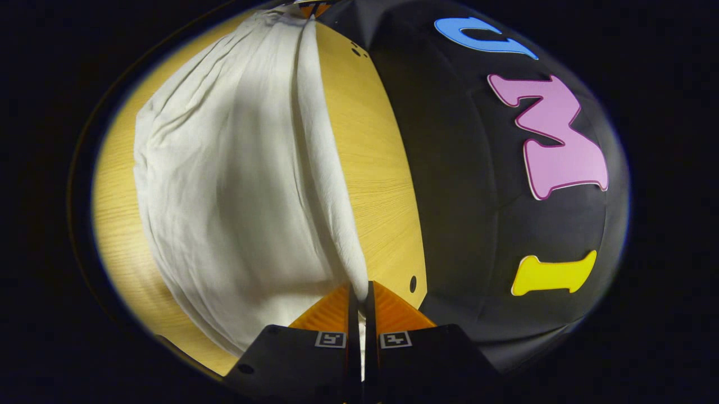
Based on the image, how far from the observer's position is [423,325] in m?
0.07

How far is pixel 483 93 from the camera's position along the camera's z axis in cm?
29.1

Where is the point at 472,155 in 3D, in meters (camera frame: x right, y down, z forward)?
(0.292, -0.151, 0.389)

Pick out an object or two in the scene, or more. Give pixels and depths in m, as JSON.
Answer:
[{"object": "table", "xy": [373, 168], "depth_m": 0.380}, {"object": "black booth wall", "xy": [477, 196], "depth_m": 0.411}]

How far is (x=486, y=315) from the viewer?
0.42m

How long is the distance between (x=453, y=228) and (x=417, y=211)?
0.13m

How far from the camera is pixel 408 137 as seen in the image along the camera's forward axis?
519mm

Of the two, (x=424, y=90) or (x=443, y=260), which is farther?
(x=443, y=260)

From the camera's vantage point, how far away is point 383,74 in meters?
0.50

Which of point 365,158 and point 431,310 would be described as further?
point 431,310

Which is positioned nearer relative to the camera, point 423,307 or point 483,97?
point 483,97

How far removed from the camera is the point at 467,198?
0.44m

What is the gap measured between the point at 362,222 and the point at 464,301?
55.9 cm

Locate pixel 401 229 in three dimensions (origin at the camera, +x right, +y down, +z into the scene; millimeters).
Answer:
(104, 67, 449)

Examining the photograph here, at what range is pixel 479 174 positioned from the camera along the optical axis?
390 mm

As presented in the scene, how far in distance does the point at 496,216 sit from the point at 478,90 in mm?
385

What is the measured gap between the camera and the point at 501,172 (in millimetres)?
341

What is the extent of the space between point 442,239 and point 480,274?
19.3cm
